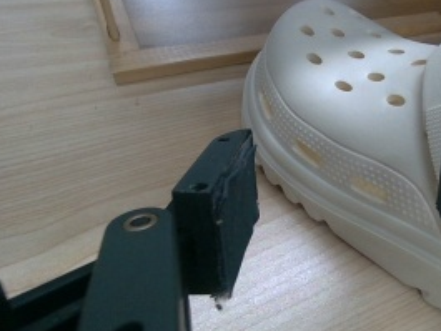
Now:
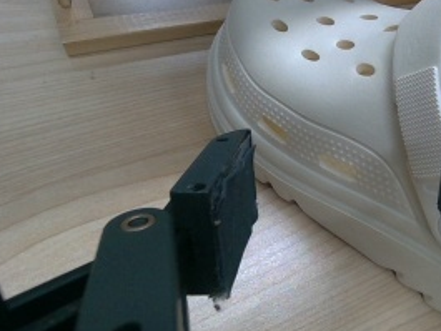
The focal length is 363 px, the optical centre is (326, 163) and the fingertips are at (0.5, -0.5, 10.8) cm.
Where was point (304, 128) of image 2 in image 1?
[338, 152]
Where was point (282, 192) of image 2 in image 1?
[312, 212]
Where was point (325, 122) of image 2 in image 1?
[357, 147]
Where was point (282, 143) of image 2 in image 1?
[315, 167]
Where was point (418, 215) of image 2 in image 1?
out of view
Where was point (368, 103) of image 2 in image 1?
[399, 131]
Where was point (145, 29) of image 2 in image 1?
[186, 59]
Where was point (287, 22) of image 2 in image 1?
[320, 55]
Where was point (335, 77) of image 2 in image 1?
[367, 106]
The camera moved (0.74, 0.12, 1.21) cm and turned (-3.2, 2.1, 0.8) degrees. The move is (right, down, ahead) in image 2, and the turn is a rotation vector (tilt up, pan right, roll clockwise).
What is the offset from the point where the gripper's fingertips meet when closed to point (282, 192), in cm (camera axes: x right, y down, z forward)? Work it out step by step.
In image 1: (312, 212)
Lens distortion: small
Corrected for the turn = (312, 212) rotated by (3.2, -2.1, -0.8) degrees = (299, 192)
Parallax in x = 299 − 282 = 17 px
Pixels from centre = 299 − 326 = -27 px
Depth = (focal length × move right − pixels from centre × move ahead) ÷ parallax = (363 × 0.74 − (-27) × 1.21) ÷ 17 = (268.62 − (-32.67)) ÷ 17 = 301.29 ÷ 17 = 17.7 cm
Right of the camera = (x − centre x) × depth ÷ focal length = (282 − 326) × 17.7 ÷ 363 = -2.1 cm
Down from the camera = (y − centre y) × depth ÷ focal length = (192 − 163) × 17.7 ÷ 363 = 1.4 cm
Offset = (right, down, depth) − fingertips = (-2.1, 1.4, 17.7) − (0.5, -0.5, 10.8) = (-2.6, 1.9, 6.9) cm
Would closing now pinch that exact spot? no
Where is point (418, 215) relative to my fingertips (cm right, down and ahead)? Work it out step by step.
In image 1: out of view, so can't triangulate
Depth by eye ≈ 13.9 cm
Right of the camera = (x − centre x) × depth ÷ focal length = (418 − 326) × 13.9 ÷ 363 = 3.5 cm
Down from the camera = (y − centre y) × depth ÷ focal length = (215 − 163) × 13.9 ÷ 363 = 2.0 cm
Offset = (right, down, depth) − fingertips = (3.5, 2.0, 13.9) − (0.5, -0.5, 10.8) = (3.0, 2.5, 3.1) cm
Would closing now pinch that exact spot? no
